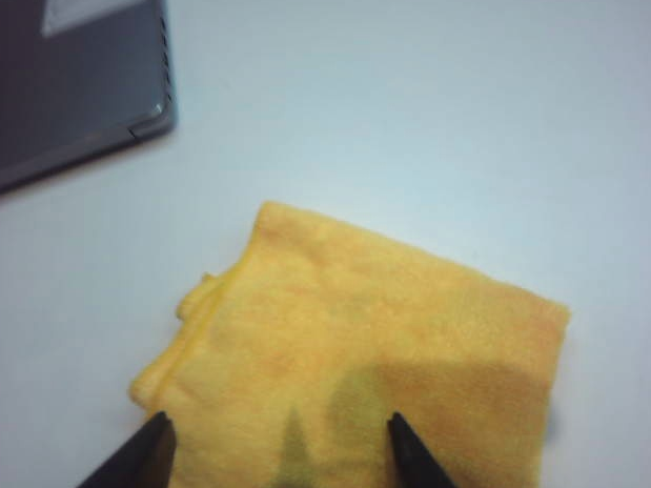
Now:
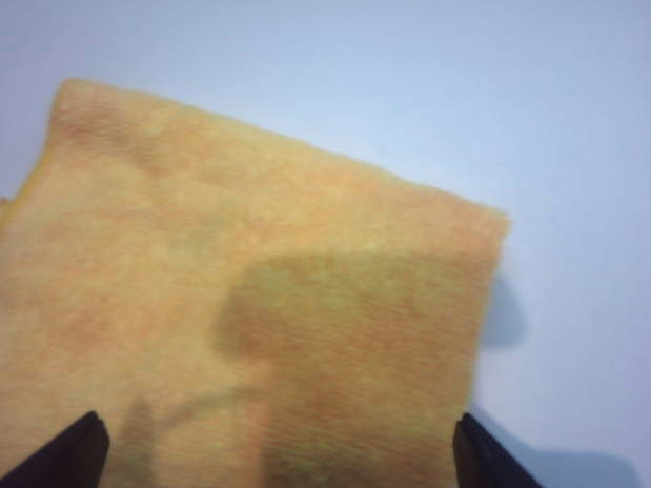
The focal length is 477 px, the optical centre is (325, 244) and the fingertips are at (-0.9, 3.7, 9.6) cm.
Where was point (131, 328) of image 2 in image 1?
[308, 365]
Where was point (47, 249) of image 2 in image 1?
[253, 310]
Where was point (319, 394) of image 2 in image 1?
[440, 419]
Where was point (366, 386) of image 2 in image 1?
[471, 417]
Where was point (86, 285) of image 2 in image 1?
[278, 335]
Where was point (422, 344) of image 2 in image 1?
[509, 391]
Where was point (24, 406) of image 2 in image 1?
[239, 411]
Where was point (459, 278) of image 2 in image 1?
[535, 348]
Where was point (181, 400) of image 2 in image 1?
[345, 414]
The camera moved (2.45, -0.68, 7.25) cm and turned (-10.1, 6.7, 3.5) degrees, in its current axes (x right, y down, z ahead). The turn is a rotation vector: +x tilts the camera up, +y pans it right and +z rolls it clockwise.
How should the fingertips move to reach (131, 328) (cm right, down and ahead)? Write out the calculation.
Same point in image 1: (308, 365)
Lens distortion: small
With the camera's turn undone = (308, 365) rotated by (10.1, -6.7, -3.5) degrees = (258, 282)
Shift in x = 258 - 131 = 127 px
Pixels from centre = 258 - 325 = -67 px
Depth = (focal length * move right - pixels from centre * move ahead) / shift = (477 * 2.45 - (-67) * 7.25) / 127 = (1168.65 - (-485.75)) / 127 = 1654.4 / 127 = 13.0 cm
Right of the camera = (x - centre x) * depth / focal length = (131 - 325) * 13.0 / 477 = -5.3 cm
Down from the camera = (y - centre y) * depth / focal length = (328 - 244) * 13.0 / 477 = 2.3 cm
From the fingertips = (right, down, depth) - fingertips = (-5.3, 2.3, 13.0) - (-0.9, 3.7, 9.6) = (-4.4, -1.4, 3.4) cm
Between the fingers? no
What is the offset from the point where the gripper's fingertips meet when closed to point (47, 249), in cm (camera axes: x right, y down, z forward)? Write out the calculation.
Same point in image 1: (253, 310)
Lens distortion: small
With the camera's turn undone = (253, 310) rotated by (10.1, -6.7, -3.5) degrees = (197, 232)
Shift in x = 197 - 47 = 150 px
Pixels from centre = 197 - 325 = -128 px
Depth = (focal length * move right - pixels from centre * move ahead) / shift = (477 * 2.45 - (-128) * 7.25) / 150 = (1168.65 - (-928)) / 150 = 2096.65 / 150 = 14.0 cm
Right of the camera = (x - centre x) * depth / focal length = (47 - 325) * 14.0 / 477 = -8.2 cm
Down from the camera = (y - centre y) * depth / focal length = (249 - 244) * 14.0 / 477 = 0.1 cm
From the fingertips = (right, down, depth) - fingertips = (-8.2, 0.1, 14.0) - (-0.9, 3.7, 9.6) = (-7.3, -3.6, 4.4) cm
Between the fingers? no
